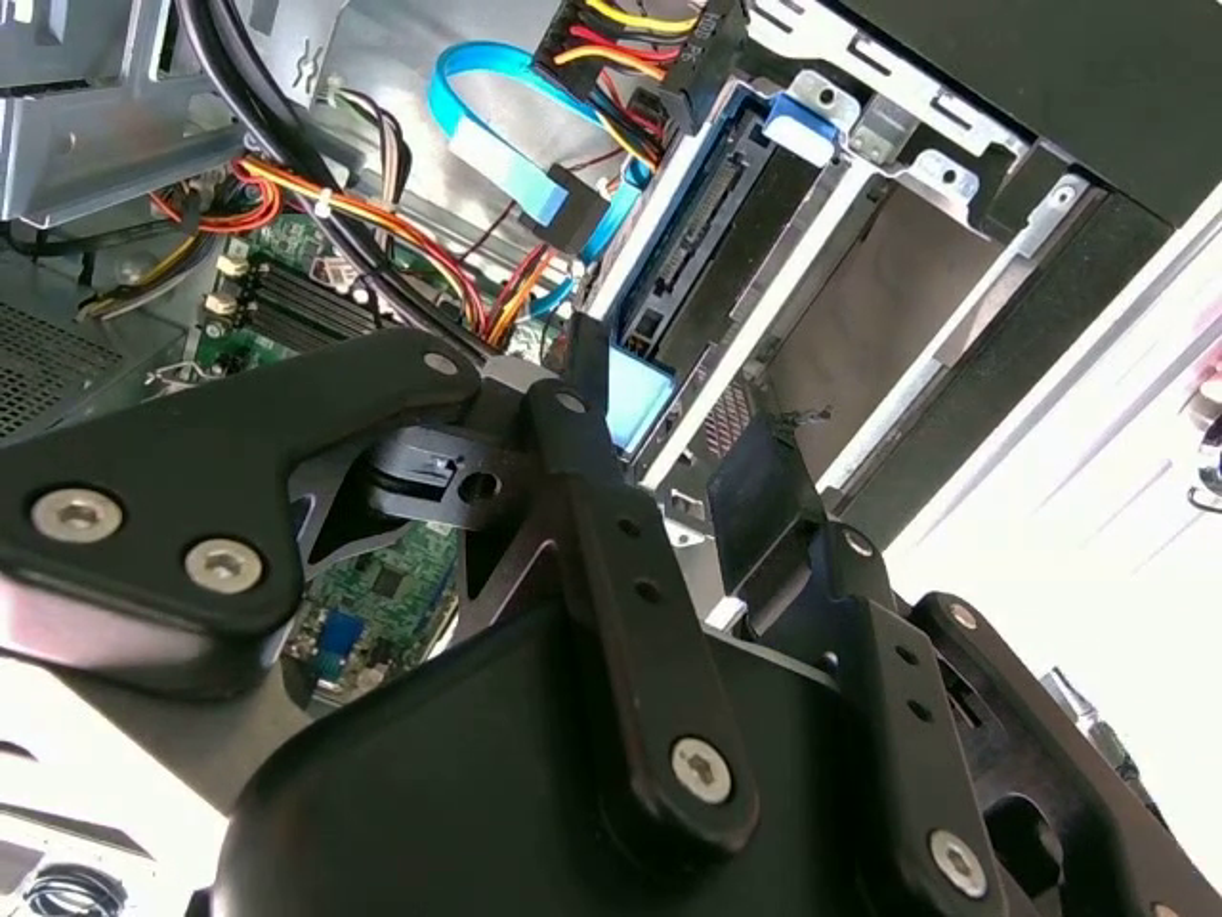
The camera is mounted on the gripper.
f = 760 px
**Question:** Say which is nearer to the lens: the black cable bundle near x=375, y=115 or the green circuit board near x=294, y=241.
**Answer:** The black cable bundle

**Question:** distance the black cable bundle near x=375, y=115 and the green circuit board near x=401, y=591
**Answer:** 262 mm

